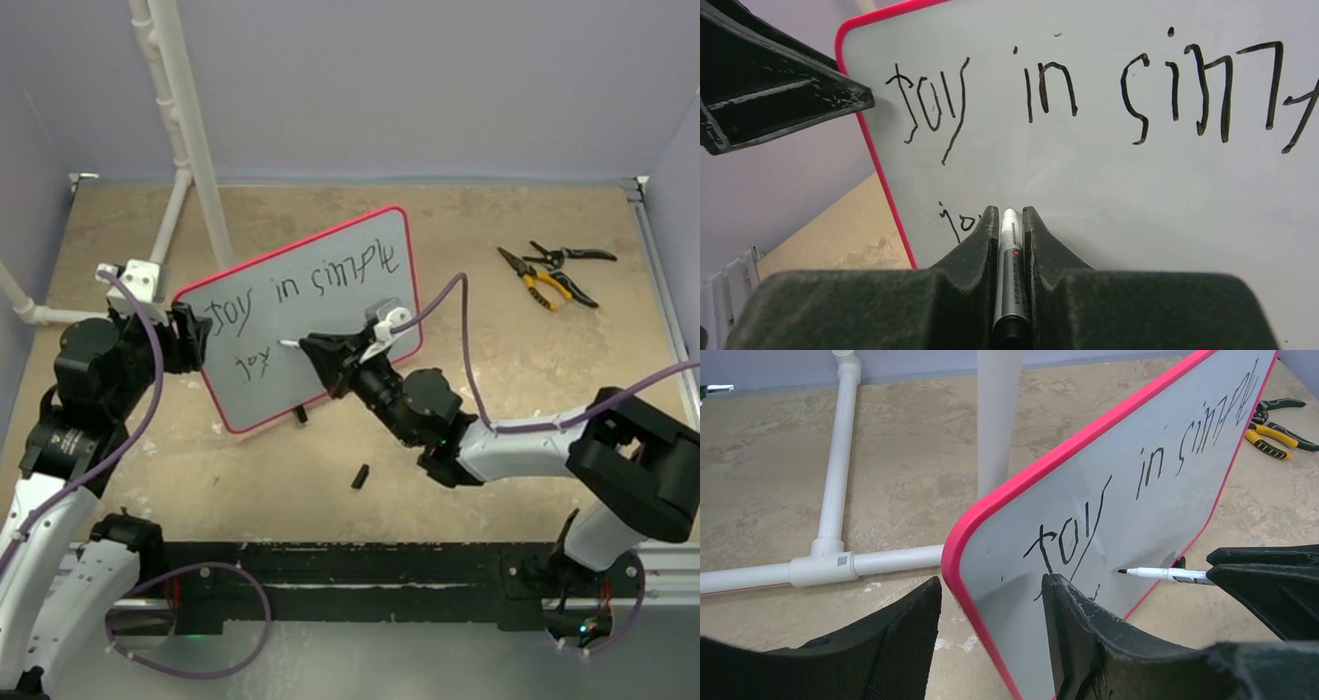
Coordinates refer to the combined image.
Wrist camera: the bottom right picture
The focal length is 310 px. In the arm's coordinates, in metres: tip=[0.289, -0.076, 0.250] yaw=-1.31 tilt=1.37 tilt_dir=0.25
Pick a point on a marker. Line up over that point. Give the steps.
Marker: at (1167, 575)
Spot straight below the gripper: (998, 579)
Gap right in the image ≈ 0.125 m
Gap up in the image ≈ 0.032 m
Image right, in the arm's axes = (cos(yaw), sin(yaw)) = (cos(-1.31), sin(-1.31)) = (0.258, -0.966)
Image up, in the arm's axes = (-sin(yaw), cos(yaw)) = (0.966, 0.258)
Move = gap right * image right + gap up * image up = 0.125 * (0.258, -0.966) + 0.032 * (0.966, 0.258) = (0.063, -0.112) m
Target = tip + move = (0.289, -0.076) + (0.063, -0.112) = (0.352, -0.188) m
Length of the move = sqrt(0.063^2 + (-0.112)^2) = 0.129 m
Lined up before the move (within 0.02 m)? 0.129 >= 0.02, so no
